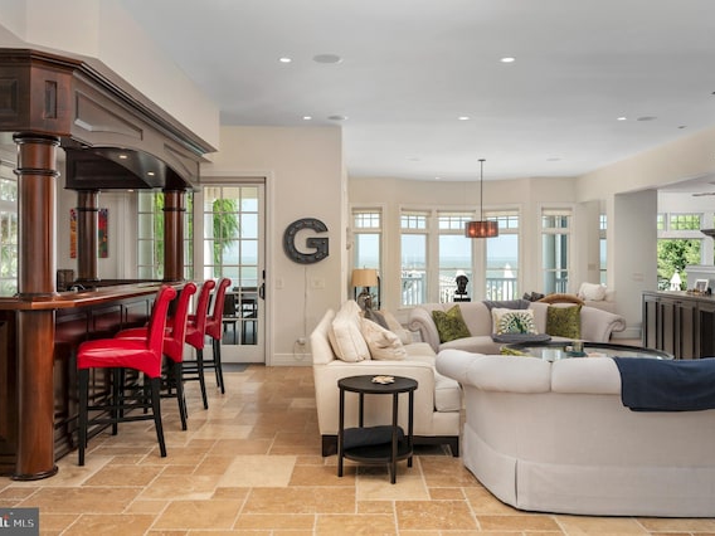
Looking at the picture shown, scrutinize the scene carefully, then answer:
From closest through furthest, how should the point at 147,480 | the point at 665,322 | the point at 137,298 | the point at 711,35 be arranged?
1. the point at 147,480
2. the point at 711,35
3. the point at 137,298
4. the point at 665,322

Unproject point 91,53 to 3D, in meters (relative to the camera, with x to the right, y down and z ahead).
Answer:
(-1.56, -1.26, 3.67)

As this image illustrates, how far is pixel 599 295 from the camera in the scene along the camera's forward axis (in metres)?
9.73

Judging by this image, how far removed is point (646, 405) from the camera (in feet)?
9.72

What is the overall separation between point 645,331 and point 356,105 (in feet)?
16.4

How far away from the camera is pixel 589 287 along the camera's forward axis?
1000cm

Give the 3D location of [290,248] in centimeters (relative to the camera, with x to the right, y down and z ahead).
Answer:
(-79, -23, 734)

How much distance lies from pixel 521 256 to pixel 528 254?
13cm

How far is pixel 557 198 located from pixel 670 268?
399 centimetres

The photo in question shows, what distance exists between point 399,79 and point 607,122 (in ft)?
9.86

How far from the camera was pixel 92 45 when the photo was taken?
12.0ft

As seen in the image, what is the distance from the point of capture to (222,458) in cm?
402

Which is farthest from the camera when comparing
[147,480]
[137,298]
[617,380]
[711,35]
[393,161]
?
[393,161]

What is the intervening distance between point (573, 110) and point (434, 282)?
593 centimetres

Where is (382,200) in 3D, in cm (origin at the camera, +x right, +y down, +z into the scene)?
(46, -126, 1172)

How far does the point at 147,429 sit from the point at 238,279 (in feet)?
9.96

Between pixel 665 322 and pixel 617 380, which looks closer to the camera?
pixel 617 380

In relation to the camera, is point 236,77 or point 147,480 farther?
point 236,77

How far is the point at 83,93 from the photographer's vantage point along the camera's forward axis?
13.0 feet

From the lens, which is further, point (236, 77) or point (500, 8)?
point (236, 77)

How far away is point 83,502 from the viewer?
10.7ft

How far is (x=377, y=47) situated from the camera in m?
4.63

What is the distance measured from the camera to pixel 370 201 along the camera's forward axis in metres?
11.7
